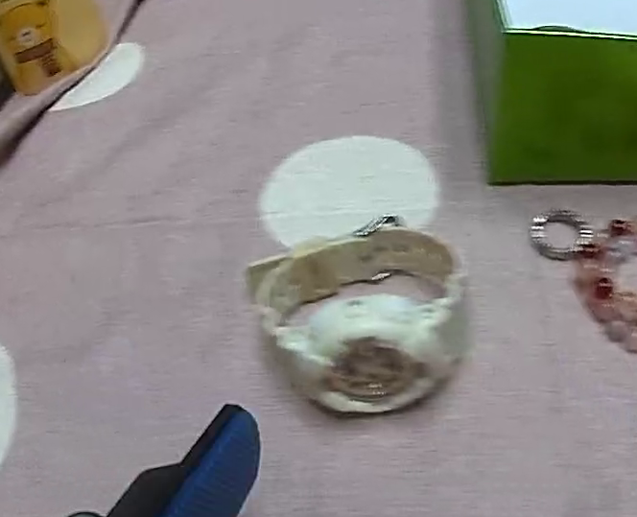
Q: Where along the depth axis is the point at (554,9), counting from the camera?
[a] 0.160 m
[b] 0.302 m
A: b
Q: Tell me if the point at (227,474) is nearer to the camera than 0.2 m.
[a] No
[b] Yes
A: b
